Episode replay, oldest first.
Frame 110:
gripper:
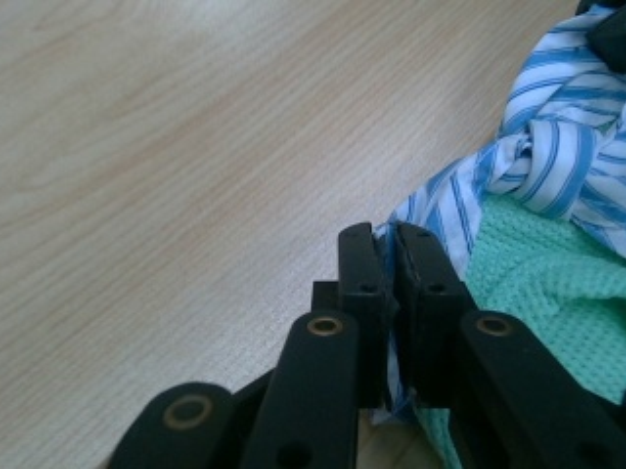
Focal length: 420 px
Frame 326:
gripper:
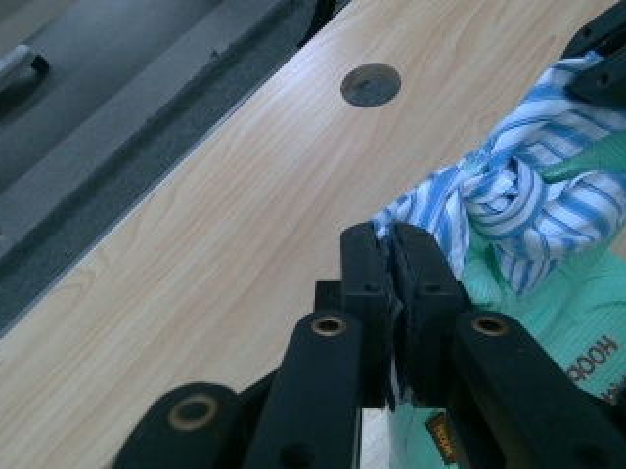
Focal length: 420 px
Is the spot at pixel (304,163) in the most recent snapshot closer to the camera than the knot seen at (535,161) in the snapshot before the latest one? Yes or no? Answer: no
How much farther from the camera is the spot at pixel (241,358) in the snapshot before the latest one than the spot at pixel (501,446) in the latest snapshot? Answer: 6.1 centimeters
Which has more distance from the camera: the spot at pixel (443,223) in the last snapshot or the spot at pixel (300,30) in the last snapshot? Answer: the spot at pixel (300,30) in the last snapshot
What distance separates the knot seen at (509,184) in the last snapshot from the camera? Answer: approx. 10.8 centimeters
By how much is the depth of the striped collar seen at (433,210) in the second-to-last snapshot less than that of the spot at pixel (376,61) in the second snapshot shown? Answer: 25.7 centimeters
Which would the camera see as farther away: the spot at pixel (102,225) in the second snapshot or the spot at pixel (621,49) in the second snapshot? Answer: the spot at pixel (102,225) in the second snapshot
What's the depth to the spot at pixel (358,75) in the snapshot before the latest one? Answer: approx. 14.6 centimeters
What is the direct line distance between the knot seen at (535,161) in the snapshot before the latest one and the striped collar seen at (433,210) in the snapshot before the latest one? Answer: approx. 2.6 centimeters
